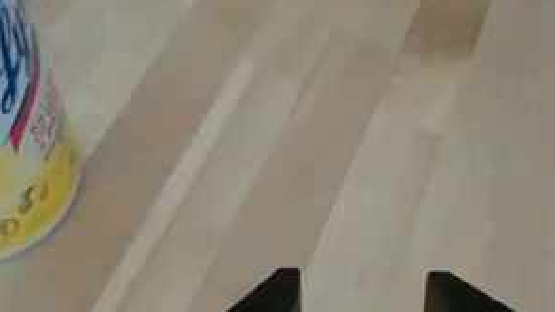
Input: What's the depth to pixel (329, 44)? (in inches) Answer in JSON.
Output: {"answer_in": 16.6}
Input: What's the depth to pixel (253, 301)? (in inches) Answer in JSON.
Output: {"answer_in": 3.5}
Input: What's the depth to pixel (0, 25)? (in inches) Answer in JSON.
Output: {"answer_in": 8.9}
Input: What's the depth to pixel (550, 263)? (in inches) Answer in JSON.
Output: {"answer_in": 14.1}
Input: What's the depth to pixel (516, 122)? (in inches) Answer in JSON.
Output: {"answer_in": 16.0}
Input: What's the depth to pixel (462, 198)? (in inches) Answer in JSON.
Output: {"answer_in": 14.7}
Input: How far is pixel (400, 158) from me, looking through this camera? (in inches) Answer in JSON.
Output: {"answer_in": 15.1}
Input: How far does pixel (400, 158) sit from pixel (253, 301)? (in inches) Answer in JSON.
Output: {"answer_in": 12.1}
